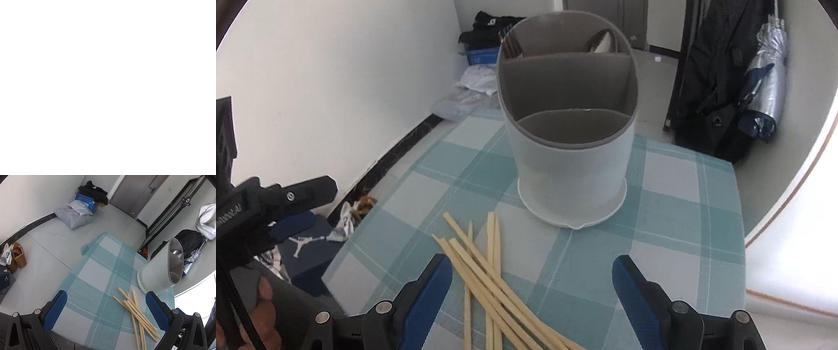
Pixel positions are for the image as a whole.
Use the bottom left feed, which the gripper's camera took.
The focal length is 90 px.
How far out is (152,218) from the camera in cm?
209.7

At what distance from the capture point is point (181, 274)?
0.237 m

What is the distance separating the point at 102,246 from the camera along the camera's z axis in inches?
12.48

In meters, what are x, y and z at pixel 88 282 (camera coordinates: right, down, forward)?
(-0.047, 0.048, 0.214)

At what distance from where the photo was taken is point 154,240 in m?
1.273

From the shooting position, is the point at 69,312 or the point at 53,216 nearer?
the point at 69,312

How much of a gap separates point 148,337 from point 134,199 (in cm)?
262.2

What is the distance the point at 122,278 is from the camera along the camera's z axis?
27.8 centimetres

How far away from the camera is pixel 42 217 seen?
2.378 feet

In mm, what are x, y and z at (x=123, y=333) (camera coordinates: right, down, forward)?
(37, 169, 172)

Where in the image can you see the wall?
[50, 193]

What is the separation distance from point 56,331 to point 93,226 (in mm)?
1197

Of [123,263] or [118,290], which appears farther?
[123,263]

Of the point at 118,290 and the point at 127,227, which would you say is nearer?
the point at 118,290

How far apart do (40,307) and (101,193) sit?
1.368 m

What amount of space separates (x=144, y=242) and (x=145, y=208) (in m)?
1.208

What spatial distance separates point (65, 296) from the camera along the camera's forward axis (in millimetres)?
100

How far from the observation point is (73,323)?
0.471 feet
